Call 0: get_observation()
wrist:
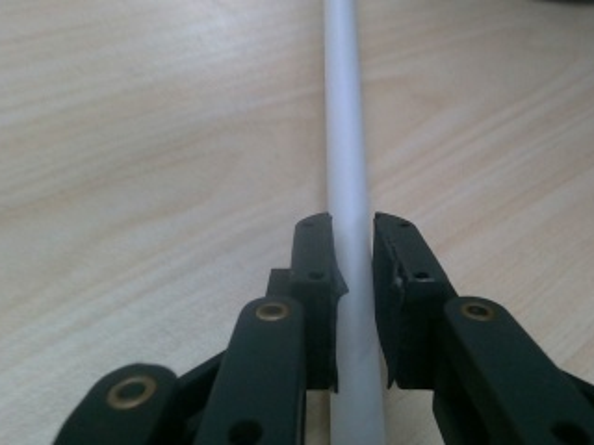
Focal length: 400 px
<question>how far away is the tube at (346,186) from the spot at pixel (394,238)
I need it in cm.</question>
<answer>approximately 2.6 cm</answer>
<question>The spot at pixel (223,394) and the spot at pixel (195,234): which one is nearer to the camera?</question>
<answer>the spot at pixel (223,394)</answer>
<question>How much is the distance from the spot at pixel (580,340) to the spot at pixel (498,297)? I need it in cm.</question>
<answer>approximately 2.7 cm</answer>
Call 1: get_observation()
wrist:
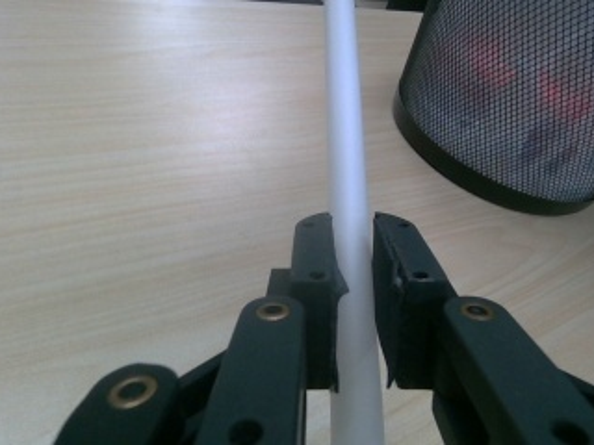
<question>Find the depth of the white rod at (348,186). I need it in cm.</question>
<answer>approximately 11.1 cm</answer>
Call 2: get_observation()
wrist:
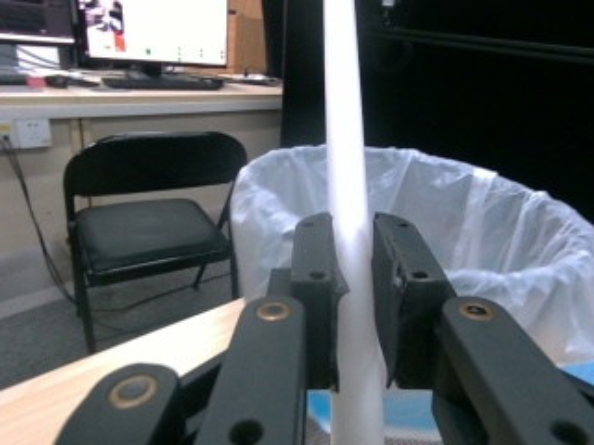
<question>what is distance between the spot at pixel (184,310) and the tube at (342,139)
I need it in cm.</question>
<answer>approximately 157.3 cm</answer>
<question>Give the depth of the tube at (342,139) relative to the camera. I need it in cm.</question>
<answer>approximately 12.5 cm</answer>
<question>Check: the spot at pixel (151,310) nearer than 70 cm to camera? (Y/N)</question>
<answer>N</answer>
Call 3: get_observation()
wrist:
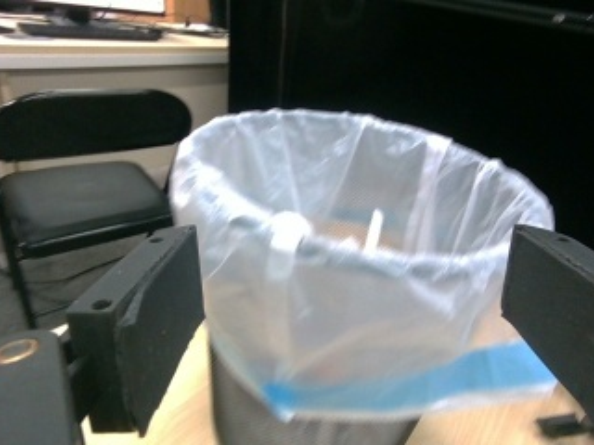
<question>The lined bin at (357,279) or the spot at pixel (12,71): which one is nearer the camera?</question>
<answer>the lined bin at (357,279)</answer>
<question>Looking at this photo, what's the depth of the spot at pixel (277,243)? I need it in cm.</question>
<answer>approximately 17.5 cm</answer>
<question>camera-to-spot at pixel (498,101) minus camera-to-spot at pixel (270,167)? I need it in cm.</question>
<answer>approximately 82.4 cm</answer>
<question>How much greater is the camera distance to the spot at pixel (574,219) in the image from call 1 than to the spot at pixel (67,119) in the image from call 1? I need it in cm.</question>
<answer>approximately 4.8 cm</answer>
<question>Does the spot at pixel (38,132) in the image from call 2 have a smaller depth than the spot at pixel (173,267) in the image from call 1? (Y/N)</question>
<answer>N</answer>
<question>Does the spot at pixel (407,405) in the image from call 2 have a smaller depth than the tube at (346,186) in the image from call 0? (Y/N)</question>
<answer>N</answer>
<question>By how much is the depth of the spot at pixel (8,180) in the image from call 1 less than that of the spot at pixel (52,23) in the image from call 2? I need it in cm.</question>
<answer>128.4 cm</answer>
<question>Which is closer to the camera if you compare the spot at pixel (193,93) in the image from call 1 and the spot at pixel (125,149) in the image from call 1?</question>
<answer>the spot at pixel (125,149) in the image from call 1</answer>
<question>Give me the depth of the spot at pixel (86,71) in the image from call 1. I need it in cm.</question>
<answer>approximately 28.4 cm</answer>
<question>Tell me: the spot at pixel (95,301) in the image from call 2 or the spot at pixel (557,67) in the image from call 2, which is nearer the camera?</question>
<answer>the spot at pixel (557,67) in the image from call 2</answer>
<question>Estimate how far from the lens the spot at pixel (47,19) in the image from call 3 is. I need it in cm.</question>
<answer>approximately 156.5 cm</answer>
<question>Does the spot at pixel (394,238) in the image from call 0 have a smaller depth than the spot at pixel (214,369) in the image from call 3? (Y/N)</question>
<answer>Y</answer>
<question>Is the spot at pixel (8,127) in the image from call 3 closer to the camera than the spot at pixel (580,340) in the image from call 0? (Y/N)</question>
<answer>N</answer>
